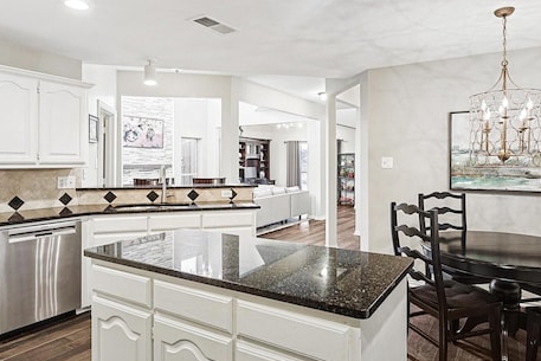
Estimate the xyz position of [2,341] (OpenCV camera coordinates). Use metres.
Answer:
(-1.96, 1.18, 2.94)

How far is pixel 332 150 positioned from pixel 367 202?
148 cm

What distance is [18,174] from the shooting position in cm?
354

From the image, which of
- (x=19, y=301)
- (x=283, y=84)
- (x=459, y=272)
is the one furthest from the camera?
(x=283, y=84)

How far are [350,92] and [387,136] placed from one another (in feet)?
6.23

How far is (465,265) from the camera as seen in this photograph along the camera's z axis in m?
2.29

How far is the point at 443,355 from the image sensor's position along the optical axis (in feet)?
7.38

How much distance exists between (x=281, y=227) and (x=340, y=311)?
660 cm

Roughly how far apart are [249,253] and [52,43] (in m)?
2.88

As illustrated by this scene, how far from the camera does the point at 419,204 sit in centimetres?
332

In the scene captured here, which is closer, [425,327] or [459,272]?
[459,272]

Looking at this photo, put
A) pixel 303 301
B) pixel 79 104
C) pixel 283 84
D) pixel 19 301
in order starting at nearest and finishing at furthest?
1. pixel 303 301
2. pixel 19 301
3. pixel 79 104
4. pixel 283 84

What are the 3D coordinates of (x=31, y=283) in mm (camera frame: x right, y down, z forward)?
(-1843, 788, 3048)

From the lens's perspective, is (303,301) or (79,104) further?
(79,104)

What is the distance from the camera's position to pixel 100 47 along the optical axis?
3.53 metres

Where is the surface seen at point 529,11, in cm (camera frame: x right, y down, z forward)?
(180, -117, 245)

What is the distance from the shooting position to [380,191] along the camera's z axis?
4177mm

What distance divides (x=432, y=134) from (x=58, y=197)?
12.7 feet

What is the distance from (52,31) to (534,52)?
13.8ft

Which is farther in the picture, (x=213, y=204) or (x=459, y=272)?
(x=213, y=204)

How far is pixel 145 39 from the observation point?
3257 mm

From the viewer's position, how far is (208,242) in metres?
2.16

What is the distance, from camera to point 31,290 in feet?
10.0
